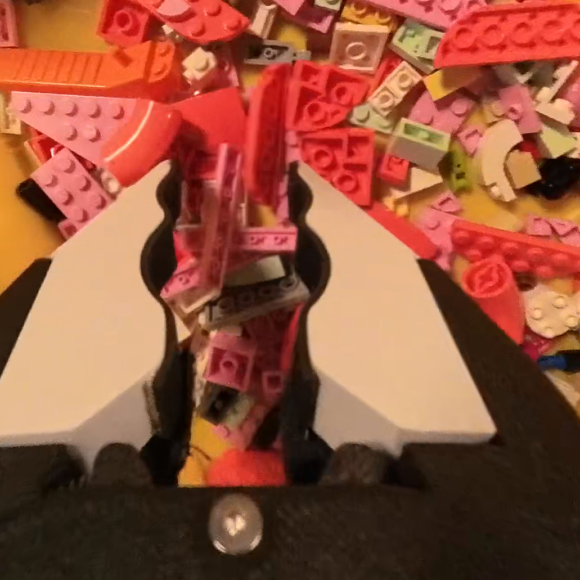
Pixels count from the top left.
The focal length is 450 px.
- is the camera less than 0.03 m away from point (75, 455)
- no
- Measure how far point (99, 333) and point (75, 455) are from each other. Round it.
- 0.02 m
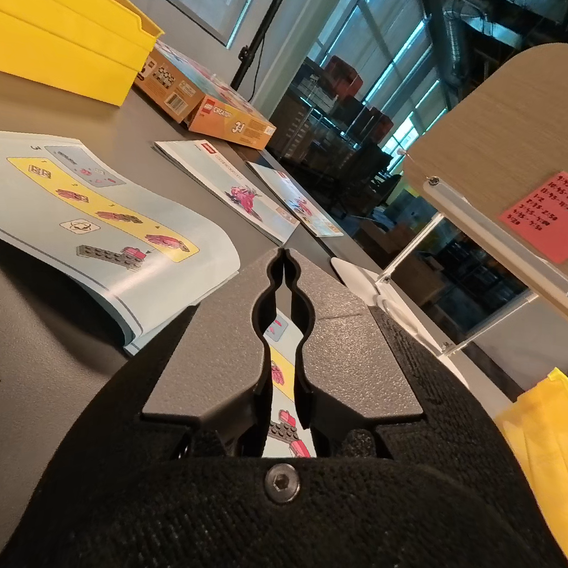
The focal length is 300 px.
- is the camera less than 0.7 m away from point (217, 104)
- yes
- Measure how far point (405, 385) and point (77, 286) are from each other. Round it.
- 0.17 m
